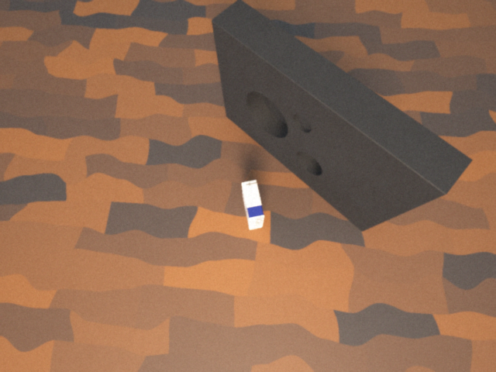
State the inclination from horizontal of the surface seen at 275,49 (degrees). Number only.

0

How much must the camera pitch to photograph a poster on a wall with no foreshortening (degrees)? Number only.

71

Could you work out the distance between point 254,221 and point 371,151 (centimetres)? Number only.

11.2

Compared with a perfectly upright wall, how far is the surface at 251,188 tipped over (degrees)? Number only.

90

